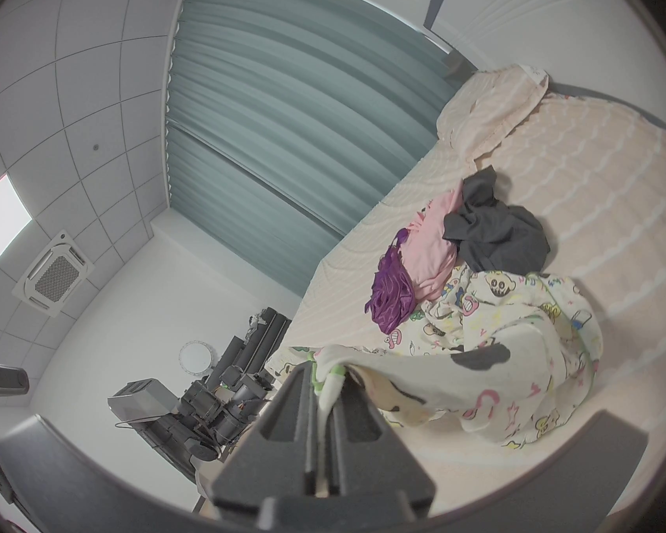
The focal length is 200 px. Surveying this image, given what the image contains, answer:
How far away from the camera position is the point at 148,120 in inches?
54.25

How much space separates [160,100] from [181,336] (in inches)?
121.81

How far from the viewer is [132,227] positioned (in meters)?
2.129

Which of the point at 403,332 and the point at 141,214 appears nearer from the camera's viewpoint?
the point at 403,332

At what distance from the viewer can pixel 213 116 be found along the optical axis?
1472 millimetres

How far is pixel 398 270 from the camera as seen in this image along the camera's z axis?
50.5 cm

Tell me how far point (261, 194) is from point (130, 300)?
263.9cm

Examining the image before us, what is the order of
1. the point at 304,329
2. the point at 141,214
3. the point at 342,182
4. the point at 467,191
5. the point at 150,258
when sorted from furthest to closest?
the point at 150,258, the point at 141,214, the point at 342,182, the point at 304,329, the point at 467,191

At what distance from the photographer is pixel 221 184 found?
81.75 inches

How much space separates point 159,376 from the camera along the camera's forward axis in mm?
2010

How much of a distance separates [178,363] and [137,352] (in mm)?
630

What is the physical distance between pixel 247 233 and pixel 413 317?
255.4cm

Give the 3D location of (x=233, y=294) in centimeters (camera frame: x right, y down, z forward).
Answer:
(-161.3, 46.7, 307.0)

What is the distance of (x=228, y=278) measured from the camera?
111.73 inches

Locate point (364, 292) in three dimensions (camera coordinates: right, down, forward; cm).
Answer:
(12.6, 10.5, 81.9)

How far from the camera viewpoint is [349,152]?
1.465m

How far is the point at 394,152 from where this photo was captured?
4.494ft

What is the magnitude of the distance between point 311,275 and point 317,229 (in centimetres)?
79.9

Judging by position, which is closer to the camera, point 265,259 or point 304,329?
point 304,329

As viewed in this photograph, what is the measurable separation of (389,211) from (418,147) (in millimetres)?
652

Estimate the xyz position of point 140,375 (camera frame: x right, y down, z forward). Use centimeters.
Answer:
(-259.2, 154.1, 186.5)

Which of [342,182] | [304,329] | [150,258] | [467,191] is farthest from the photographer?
[150,258]

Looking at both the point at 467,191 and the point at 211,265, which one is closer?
the point at 467,191
